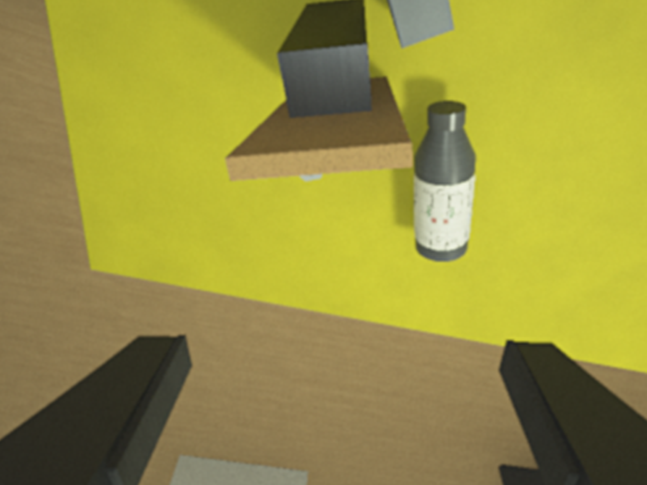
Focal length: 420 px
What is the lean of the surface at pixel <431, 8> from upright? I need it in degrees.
90 degrees
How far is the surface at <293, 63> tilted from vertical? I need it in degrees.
90 degrees
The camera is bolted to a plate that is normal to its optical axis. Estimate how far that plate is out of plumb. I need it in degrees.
51 degrees
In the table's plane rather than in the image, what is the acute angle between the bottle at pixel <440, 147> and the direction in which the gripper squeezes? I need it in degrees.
83 degrees
